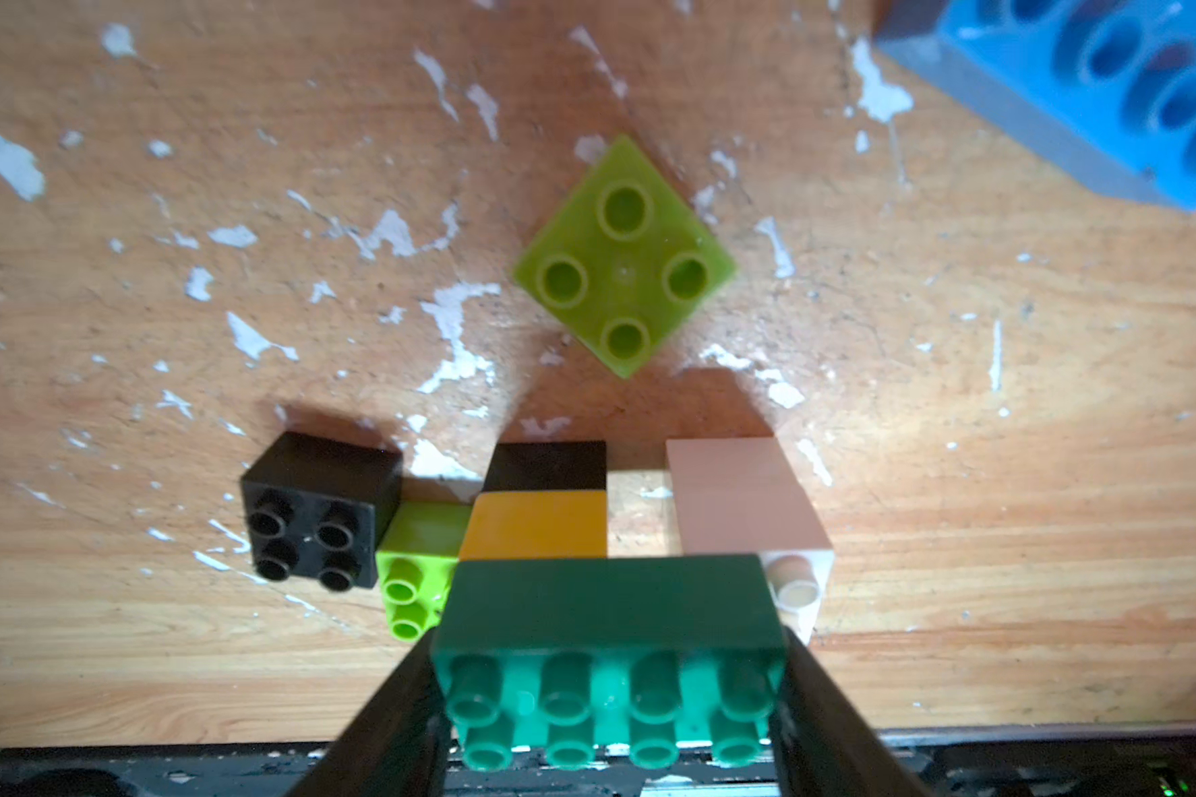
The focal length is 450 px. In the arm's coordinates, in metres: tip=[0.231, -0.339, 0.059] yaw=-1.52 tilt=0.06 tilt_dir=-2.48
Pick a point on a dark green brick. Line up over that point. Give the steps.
Dark green brick: pixel (608, 603)
Where the gripper would land: (604, 648)
Error right in the picture ≈ 0.001 m
Error up in the picture ≈ 0.018 m
Picture right, in the arm's axes = (cos(yaw), sin(yaw)) = (cos(-1.52), sin(-1.52)) = (0.051, -0.999)
Picture up, in the arm's axes = (-sin(yaw), cos(yaw)) = (0.999, 0.051)
Move = error right × picture right + error up × picture up = 0.001 × (0.051, -0.999) + 0.018 × (0.999, 0.051) = (0.018, 0.000) m
Goal = tip + move = (0.231, -0.339) + (0.018, 0.000) = (0.249, -0.339) m
Distance to move = √(0.018² + 0.000²) = 0.018 m
Lined up already (within 0.02 m)? 0.018 < 0.02, so yes
